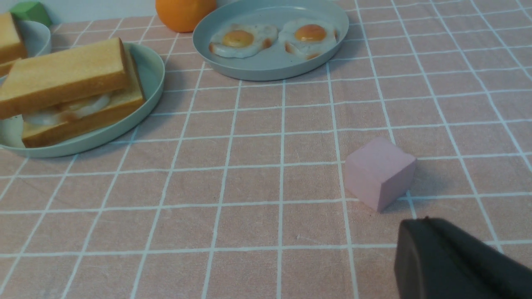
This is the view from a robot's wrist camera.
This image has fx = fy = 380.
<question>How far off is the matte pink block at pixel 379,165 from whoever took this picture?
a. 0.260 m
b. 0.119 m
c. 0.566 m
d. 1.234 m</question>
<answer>a</answer>
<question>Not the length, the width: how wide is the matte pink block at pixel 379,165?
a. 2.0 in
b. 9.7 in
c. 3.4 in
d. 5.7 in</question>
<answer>a</answer>
